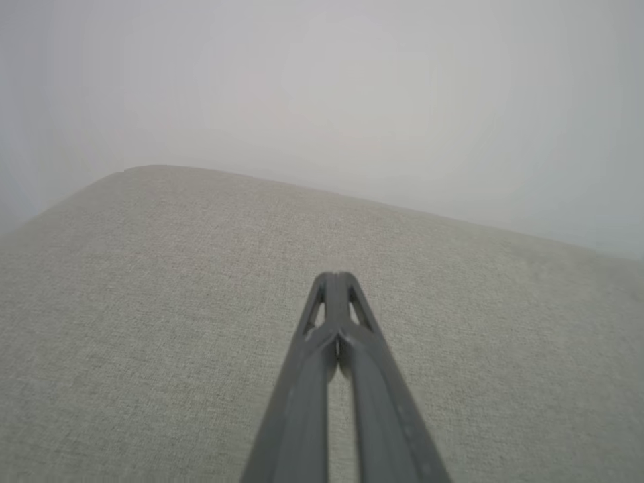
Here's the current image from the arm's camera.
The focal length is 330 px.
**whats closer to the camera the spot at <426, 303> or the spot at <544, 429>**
The spot at <544, 429>

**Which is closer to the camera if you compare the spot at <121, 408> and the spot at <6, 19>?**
The spot at <121, 408>

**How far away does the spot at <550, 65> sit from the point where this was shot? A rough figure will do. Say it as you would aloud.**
Twenty-one inches

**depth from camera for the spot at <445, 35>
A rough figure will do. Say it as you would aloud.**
Twenty inches

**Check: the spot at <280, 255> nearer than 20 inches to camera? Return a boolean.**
True

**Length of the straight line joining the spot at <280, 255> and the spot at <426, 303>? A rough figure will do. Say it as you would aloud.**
Six inches

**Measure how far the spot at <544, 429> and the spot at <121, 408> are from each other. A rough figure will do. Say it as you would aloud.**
Eleven inches

